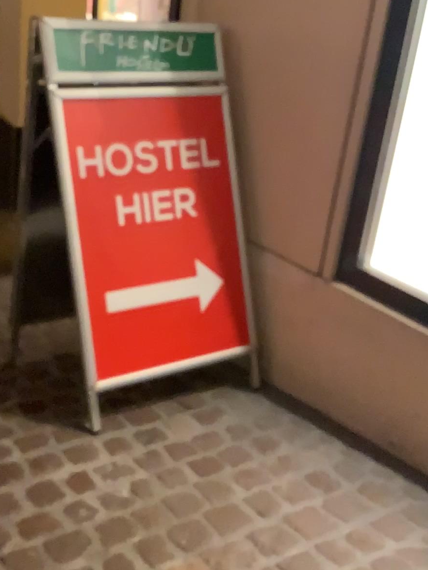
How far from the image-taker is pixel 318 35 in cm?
225

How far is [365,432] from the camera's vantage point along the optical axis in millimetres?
2322

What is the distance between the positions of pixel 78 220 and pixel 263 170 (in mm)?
660

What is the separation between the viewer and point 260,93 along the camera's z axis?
2.46 meters

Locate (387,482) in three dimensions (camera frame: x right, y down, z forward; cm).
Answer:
(45, 52, 209)

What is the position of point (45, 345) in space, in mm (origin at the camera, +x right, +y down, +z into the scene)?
(-604, 215, 2767)

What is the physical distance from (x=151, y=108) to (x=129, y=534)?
1221 mm

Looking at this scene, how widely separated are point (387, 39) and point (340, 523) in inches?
49.2

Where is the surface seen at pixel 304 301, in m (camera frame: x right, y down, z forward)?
(0.28, 0.05, 2.46)

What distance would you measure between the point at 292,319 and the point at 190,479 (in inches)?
26.5

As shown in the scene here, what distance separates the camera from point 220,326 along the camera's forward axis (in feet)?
8.24

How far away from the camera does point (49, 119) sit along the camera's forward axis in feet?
7.15

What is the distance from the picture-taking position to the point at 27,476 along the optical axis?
6.69 ft

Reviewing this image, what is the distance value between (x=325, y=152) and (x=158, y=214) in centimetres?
53

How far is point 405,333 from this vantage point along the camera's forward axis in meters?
2.15

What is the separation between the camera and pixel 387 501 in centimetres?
201

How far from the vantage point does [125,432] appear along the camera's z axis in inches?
89.7

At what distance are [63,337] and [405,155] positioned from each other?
1.34 m
